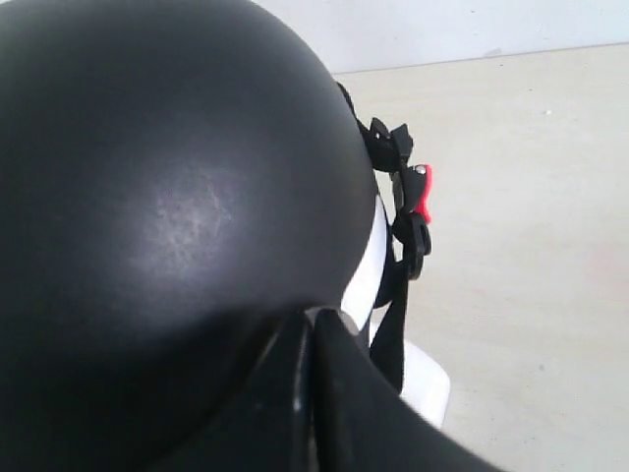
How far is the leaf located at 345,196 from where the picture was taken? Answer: The camera can't see the leaf from here.
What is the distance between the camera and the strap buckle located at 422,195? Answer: 22.9 cm.
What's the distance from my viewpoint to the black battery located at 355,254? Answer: I don't see the black battery anywhere in the frame.
